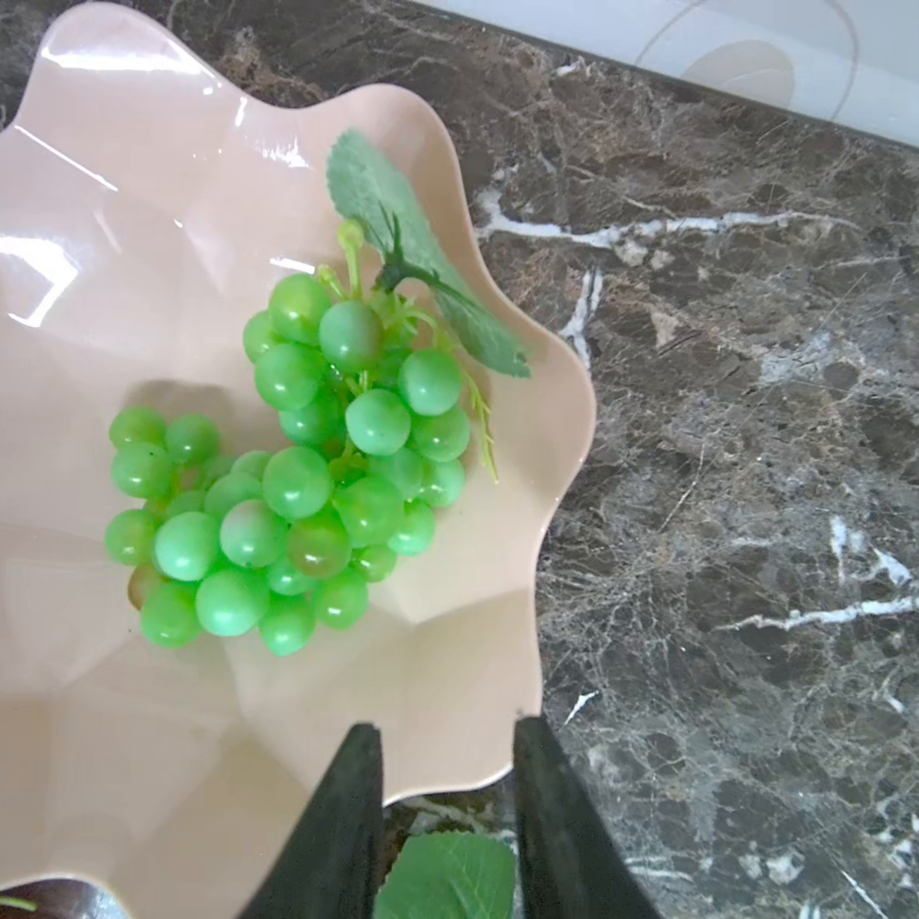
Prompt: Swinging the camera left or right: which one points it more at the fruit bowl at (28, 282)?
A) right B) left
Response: B

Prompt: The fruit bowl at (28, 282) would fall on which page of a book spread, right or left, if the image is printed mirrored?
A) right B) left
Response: A

